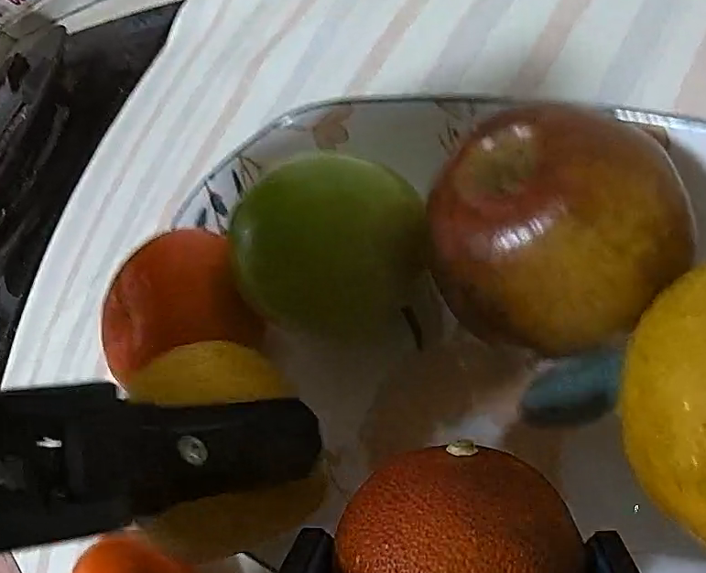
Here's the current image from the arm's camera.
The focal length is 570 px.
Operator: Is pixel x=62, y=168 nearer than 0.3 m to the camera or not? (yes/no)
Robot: No
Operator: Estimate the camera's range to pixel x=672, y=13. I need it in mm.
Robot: 177 mm
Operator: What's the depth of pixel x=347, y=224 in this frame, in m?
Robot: 0.154 m
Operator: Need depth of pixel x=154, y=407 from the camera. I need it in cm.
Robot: 10.1 cm
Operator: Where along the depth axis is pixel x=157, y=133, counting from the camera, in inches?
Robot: 13.3 in
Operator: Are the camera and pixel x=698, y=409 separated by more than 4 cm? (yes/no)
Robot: Yes
